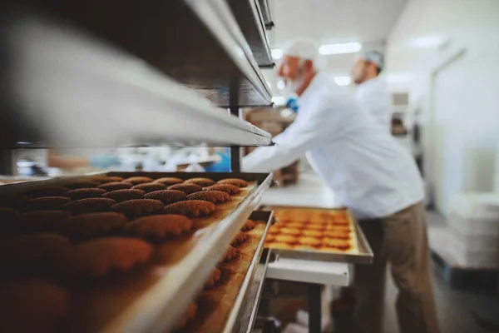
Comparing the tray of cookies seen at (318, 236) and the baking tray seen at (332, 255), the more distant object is the tray of cookies.
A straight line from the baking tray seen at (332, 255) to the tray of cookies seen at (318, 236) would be 0.23m long.
